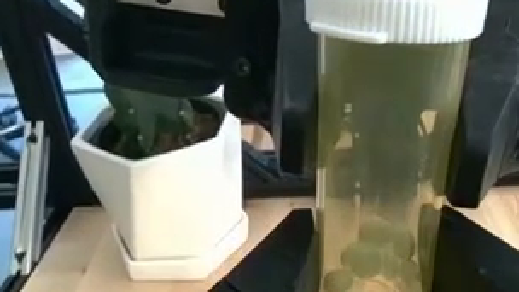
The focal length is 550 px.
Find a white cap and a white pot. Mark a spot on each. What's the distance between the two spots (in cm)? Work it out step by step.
White cap: pixel (381, 4), depth ≈ 7.8 cm
White pot: pixel (168, 193), depth ≈ 45.2 cm
Offset in the image plane ≈ 14.9 cm
Depth offset = 45.2 - 7.8 = 37.4 cm
Total distance = √(offset in the image plane² + depth offset²) = √(14.9² + 37.4²) = 40.3 cm
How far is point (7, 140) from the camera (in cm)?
230.2
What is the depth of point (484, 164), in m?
0.097
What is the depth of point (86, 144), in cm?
45.4
